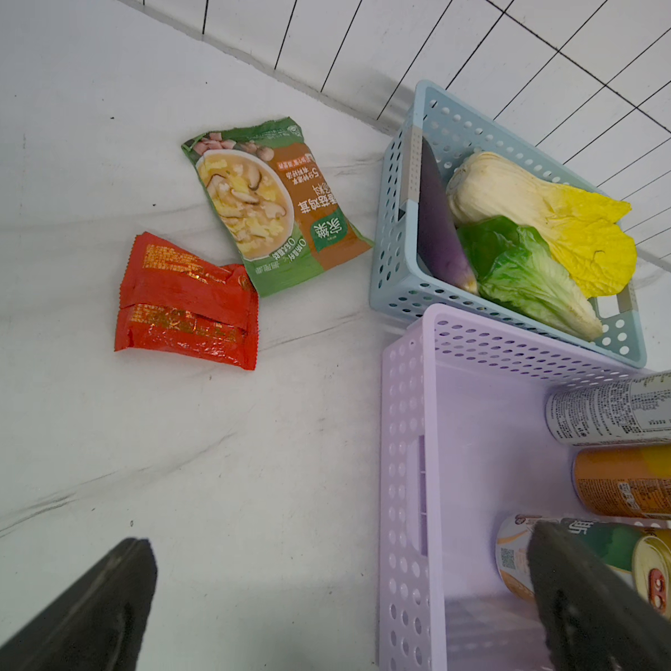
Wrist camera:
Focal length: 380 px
[request] Which direction, right or left, takes the gripper farther from the flat green soup packet seen at (269, 203)?
[reply] Right
[request] To line the gripper up with the crumpled red foil packet seen at (183, 302) along the image's horizontal axis, should it move left or right?
[reply] Left
[request] For a robot that picked up the crumpled red foil packet seen at (183, 302), which way would it carry it to reach the purple aubergine, left or right in the frame?
[reply] Right
[request] With respect to the camera, is the pale yellow-leafed cabbage moved farther or closer when it's brought to the crumpled red foil packet seen at (183, 302)?
[reply] Closer
[request] For the flat green soup packet seen at (269, 203), the stationary target, which direction must the green leafy lettuce be moved horizontally in the image?
[reply] Left
[request] Is the flat green soup packet seen at (269, 203) to the right of the pale yellow-leafed cabbage or to the left of it, in the image?
[reply] Left
